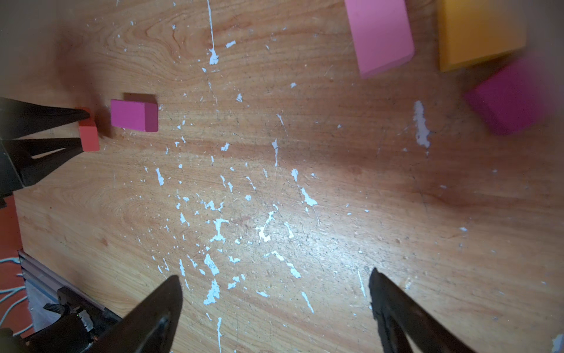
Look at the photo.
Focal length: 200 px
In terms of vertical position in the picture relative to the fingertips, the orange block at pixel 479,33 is further up.
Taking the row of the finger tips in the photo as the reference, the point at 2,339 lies below it.
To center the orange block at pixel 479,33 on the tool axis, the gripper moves 10.3 centimeters right and 10.2 centimeters up.
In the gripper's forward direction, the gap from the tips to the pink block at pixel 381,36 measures 7.6 centimeters.
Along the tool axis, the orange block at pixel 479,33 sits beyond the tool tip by 5.8 centimeters.
